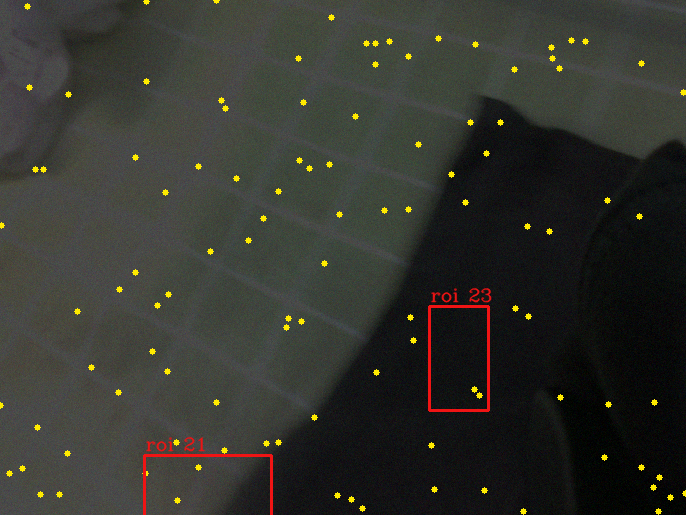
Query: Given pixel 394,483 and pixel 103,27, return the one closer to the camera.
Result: pixel 394,483
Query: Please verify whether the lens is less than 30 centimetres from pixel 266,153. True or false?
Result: false
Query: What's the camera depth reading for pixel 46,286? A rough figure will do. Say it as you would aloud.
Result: thirty-nine centimetres
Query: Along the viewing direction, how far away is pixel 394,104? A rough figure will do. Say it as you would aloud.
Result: thirty-four centimetres
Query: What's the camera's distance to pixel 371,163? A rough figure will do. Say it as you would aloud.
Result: thirty-four centimetres
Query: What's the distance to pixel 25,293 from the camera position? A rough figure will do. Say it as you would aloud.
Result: thirty-nine centimetres
